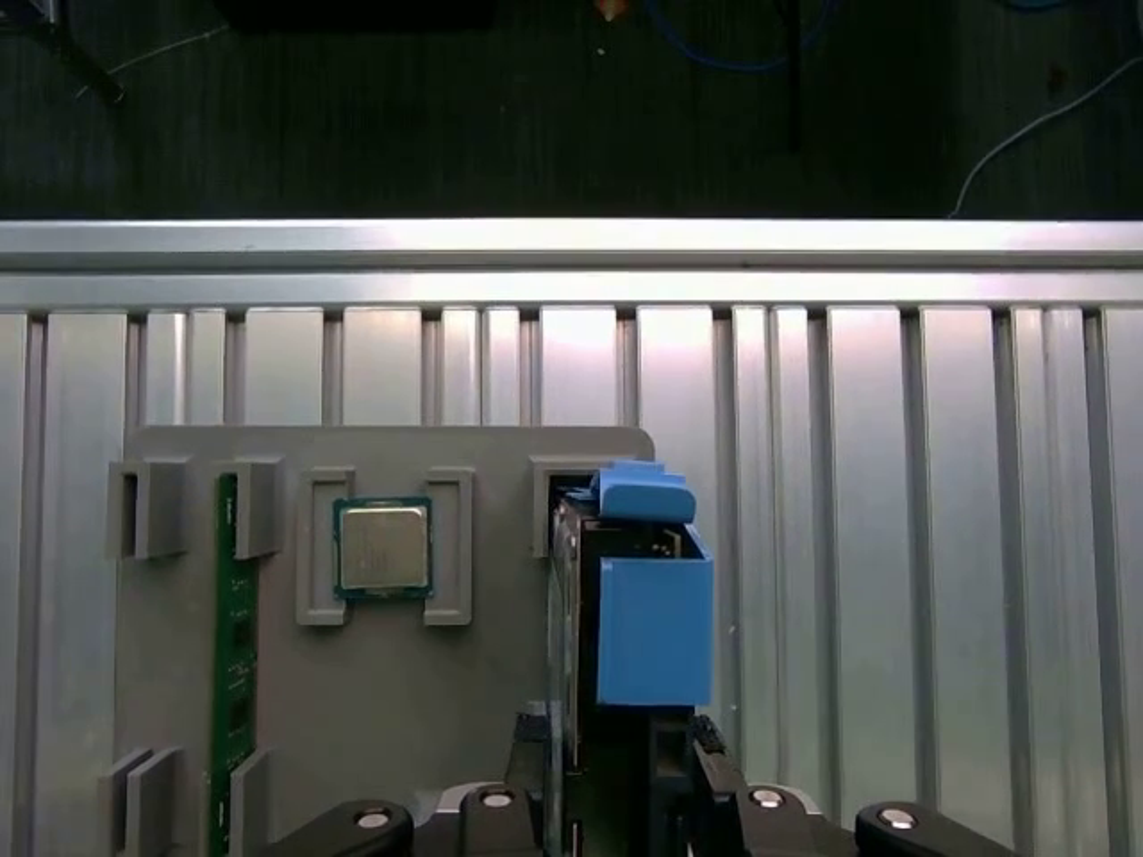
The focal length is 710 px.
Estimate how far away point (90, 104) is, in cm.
110.5
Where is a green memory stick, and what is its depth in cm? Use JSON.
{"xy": [225, 661], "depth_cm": 24.8}
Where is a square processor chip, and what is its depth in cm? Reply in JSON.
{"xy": [381, 547], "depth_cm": 26.0}
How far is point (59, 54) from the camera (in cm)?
100.3
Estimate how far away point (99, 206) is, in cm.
109.9
